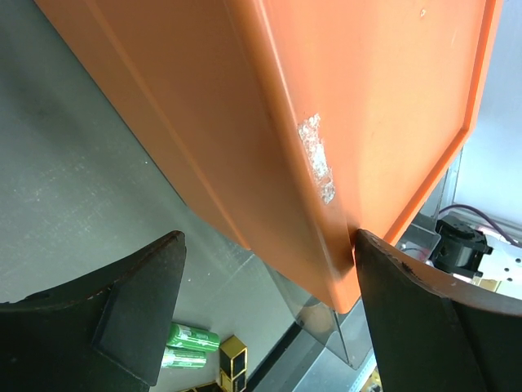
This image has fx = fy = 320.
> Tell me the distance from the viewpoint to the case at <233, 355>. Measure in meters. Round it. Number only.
0.34
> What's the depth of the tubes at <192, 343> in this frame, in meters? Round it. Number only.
0.29
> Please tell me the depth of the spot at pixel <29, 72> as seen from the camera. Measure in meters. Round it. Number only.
0.15
